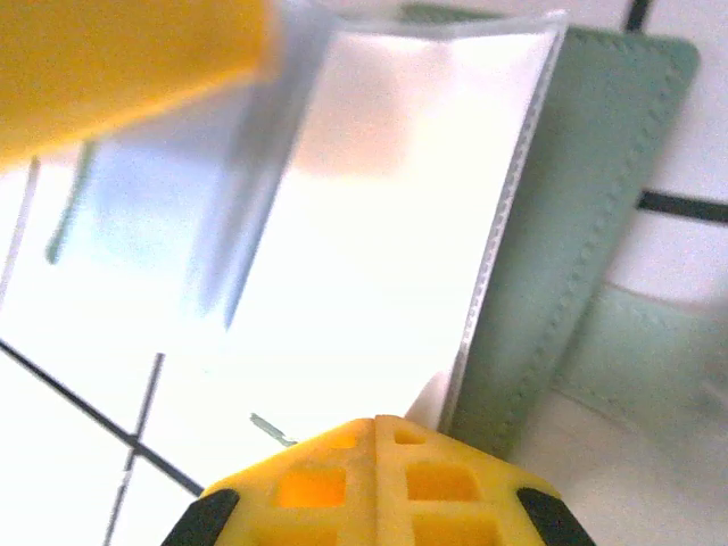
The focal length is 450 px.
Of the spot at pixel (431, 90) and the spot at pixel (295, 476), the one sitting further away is the spot at pixel (431, 90).
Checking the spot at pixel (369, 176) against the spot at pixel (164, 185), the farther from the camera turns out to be the spot at pixel (164, 185).
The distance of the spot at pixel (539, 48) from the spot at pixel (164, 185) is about 10 cm.
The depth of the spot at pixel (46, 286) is 17 cm.
